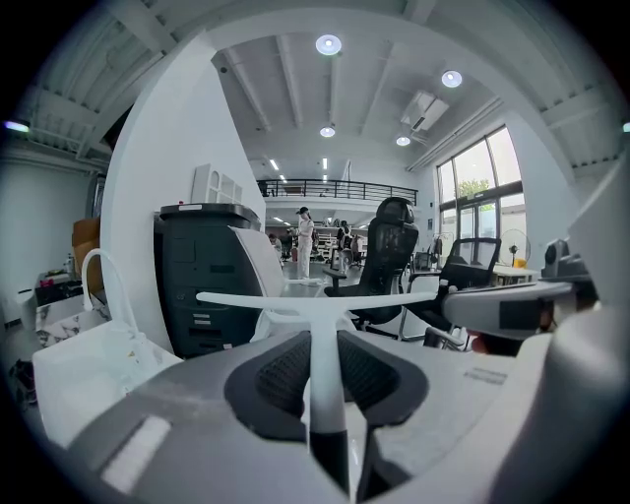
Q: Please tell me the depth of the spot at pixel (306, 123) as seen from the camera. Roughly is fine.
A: About 433 centimeters.
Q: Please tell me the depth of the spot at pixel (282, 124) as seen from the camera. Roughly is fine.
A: About 437 centimeters.
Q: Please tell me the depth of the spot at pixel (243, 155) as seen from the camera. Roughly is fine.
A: About 262 centimeters.
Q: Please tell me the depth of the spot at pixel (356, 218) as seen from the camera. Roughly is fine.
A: About 566 centimeters.
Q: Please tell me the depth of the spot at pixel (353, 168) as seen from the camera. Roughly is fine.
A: About 514 centimeters.
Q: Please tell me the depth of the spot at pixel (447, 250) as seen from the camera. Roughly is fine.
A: About 404 centimeters.
